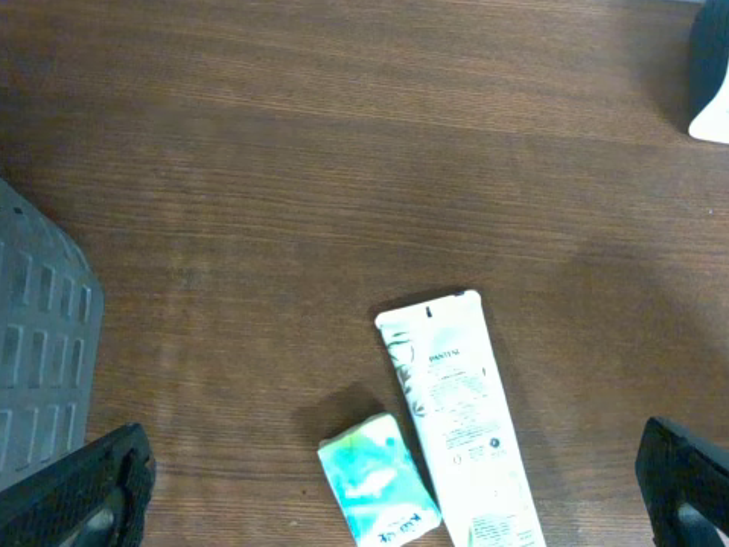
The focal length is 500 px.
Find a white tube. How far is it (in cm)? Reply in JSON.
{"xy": [436, 332], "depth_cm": 33.6}
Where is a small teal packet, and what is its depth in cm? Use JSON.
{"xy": [385, 500], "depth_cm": 30.3}
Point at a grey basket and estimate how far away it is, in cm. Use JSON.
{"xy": [6, 293], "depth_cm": 21.4}
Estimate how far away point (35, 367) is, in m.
0.244
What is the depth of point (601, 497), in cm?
34.2
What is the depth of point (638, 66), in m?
0.429
